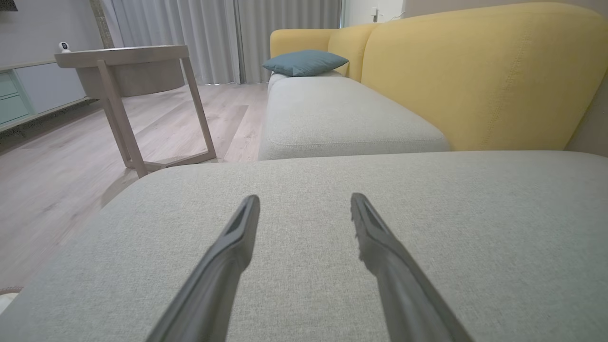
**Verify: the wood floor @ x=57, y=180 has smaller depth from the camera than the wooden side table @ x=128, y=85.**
No

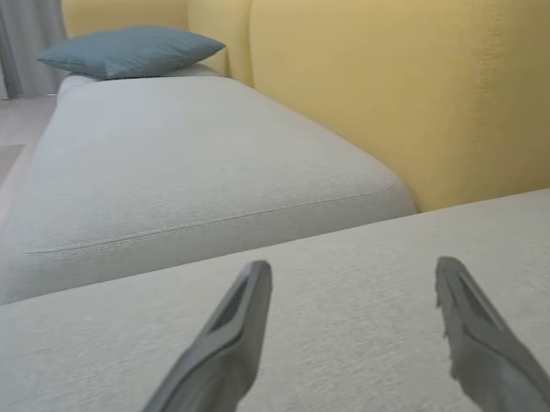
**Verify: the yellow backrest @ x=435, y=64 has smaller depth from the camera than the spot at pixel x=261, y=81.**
Yes

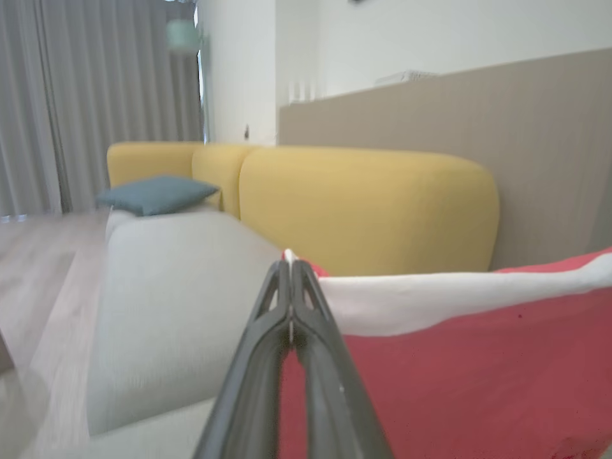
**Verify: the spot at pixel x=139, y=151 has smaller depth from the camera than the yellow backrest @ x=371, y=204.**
No

